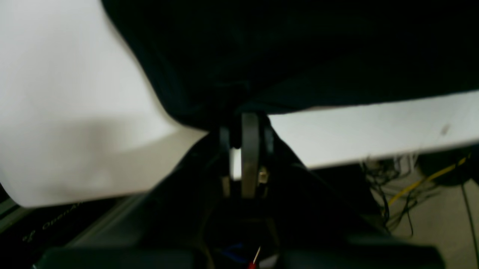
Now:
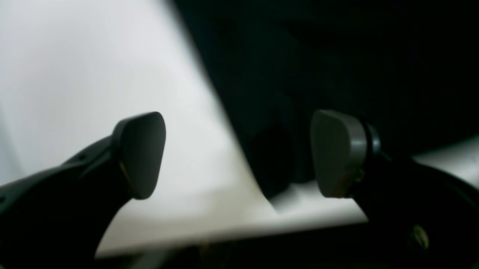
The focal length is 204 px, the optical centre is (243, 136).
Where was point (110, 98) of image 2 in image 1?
[39, 24]
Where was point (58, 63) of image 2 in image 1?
out of view
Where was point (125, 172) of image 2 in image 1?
on the gripper
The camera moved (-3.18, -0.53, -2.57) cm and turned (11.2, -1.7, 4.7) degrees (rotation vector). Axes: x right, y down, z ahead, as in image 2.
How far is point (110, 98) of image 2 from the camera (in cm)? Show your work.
Same point in image 1: (39, 24)
Lens distortion: too large to triangulate
Depth by eye ≈ 20.5 cm
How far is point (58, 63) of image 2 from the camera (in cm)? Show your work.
Same point in image 1: out of view, so can't triangulate
Depth by eye ≈ 22.3 cm
